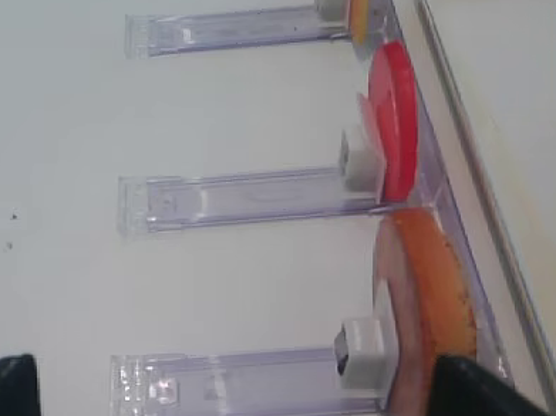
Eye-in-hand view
Q: find the forward offset of the tray at 553,29 from the fingertips along the gripper's pointing direction
Report lengths in cm. Tell me briefly.
A: 33.6 cm more.
Q: In the gripper's own coordinates, how far up or down is the tray at 553,29 from its approach axis in cm? Tell me briefly.
A: Go 2.3 cm up.
Q: What left-right shift would put the TCP in line with the tray at 553,29 in cm? Tell me briefly.
A: About 20.1 cm right.
